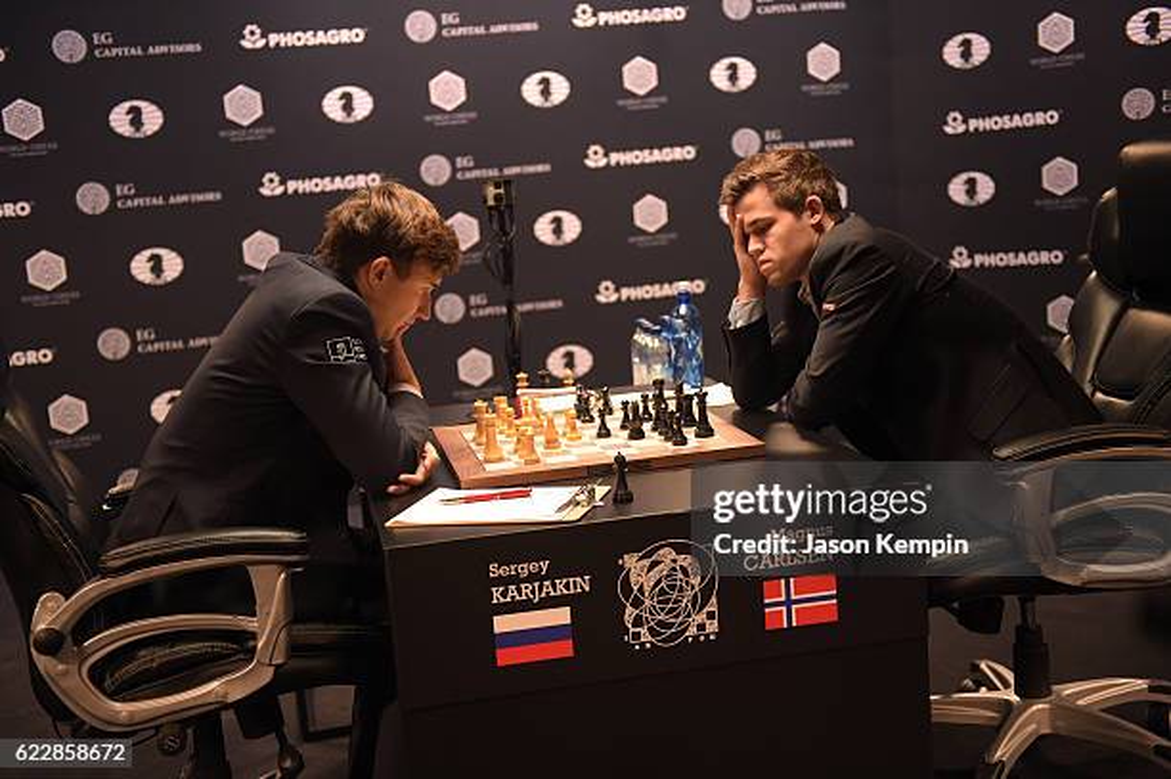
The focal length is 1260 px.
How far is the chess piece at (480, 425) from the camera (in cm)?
262.7
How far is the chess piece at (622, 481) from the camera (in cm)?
213.1
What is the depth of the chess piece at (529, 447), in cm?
239.5
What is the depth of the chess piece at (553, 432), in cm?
248.6
